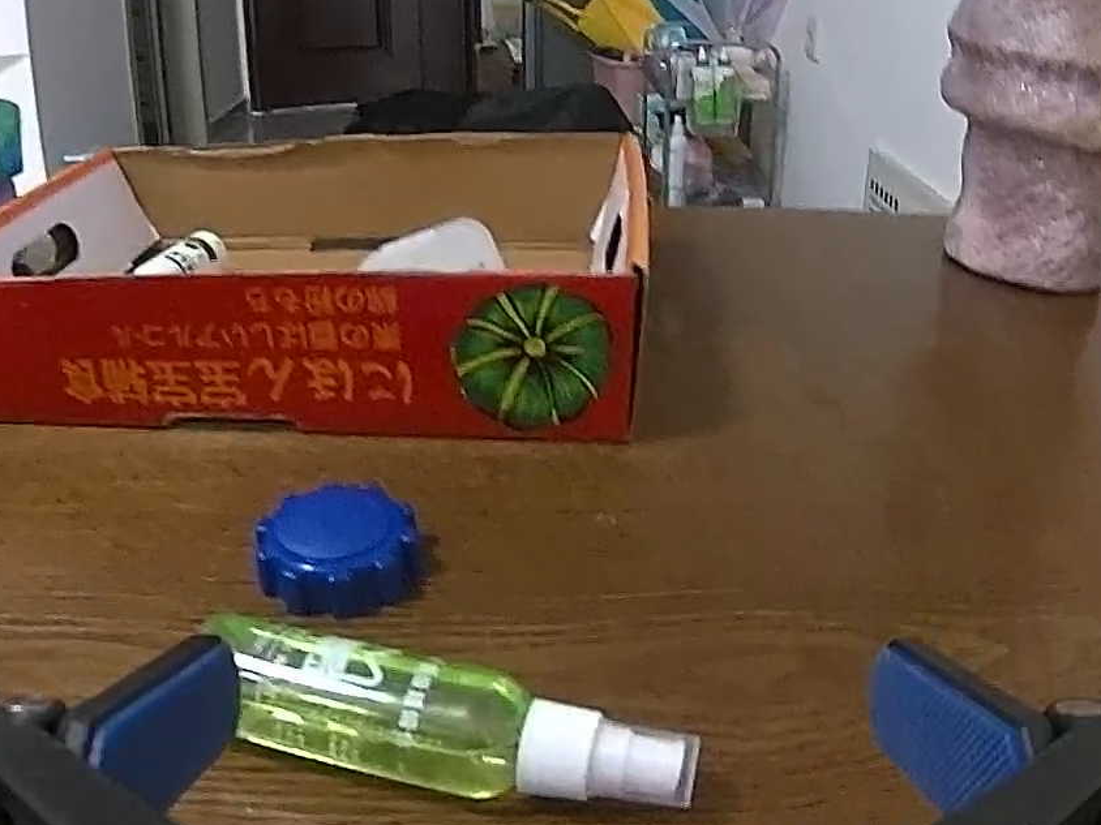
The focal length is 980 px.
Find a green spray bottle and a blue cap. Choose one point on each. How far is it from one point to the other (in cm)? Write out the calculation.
Green spray bottle: at (414, 709), depth ≈ 21.6 cm
Blue cap: at (338, 549), depth ≈ 28.6 cm
Offset in the image plane ≈ 4.3 cm
Depth offset = 28.6 − 21.6 = 7.0 cm
Distance = √(offset in the image plane² + depth offset²) = √(4.3² + 7.0²) = 8.2 cm
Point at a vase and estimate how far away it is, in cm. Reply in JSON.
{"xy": [1053, 90], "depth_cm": 46.2}
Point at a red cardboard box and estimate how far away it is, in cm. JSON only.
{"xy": [283, 377], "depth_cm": 36.4}
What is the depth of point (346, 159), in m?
0.545
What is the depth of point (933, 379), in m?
0.424
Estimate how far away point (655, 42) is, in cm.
218.5
